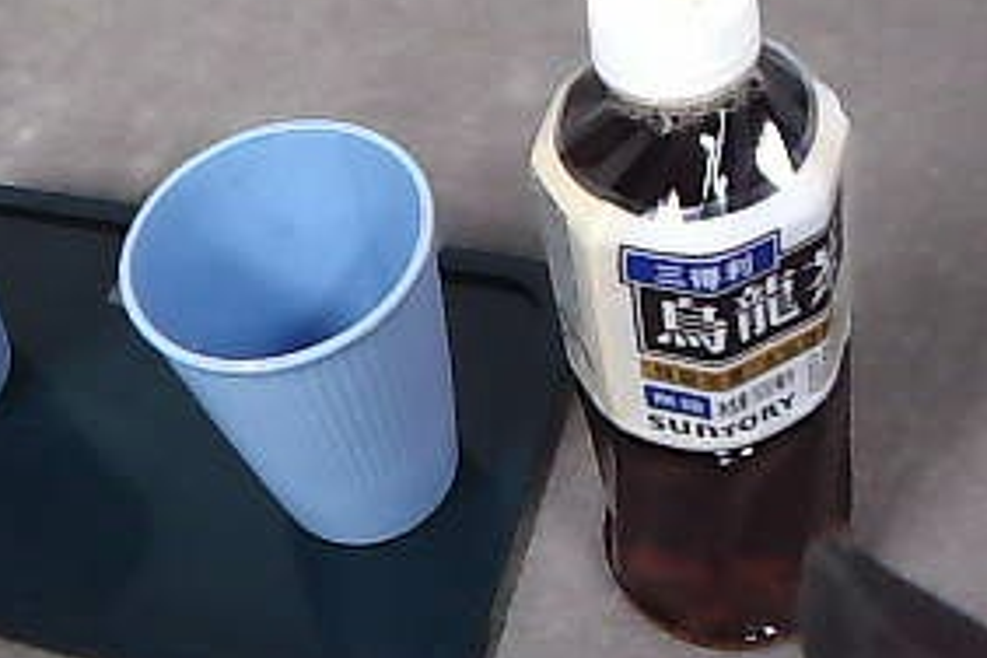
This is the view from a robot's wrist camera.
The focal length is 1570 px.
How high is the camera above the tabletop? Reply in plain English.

The camera is 16.1 in above the tabletop.

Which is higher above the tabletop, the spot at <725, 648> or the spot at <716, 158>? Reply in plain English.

Of the spot at <725, 648> and the spot at <716, 158>, the spot at <716, 158> is higher.

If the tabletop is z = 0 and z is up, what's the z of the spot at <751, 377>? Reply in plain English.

The spot at <751, 377> is 4.8 in above the tabletop.

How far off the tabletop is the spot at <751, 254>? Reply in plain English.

Relative to the tabletop, the height of the spot at <751, 254> is 6.4 in.

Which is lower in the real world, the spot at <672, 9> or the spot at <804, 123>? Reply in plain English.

Of the spot at <672, 9> and the spot at <804, 123>, the spot at <804, 123> is lower.

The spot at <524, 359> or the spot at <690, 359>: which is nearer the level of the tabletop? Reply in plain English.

The one that's lower is the spot at <524, 359>.

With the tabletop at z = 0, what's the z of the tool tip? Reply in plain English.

To bring its tips level with the tabletop, the hand must descend 11.7 in.

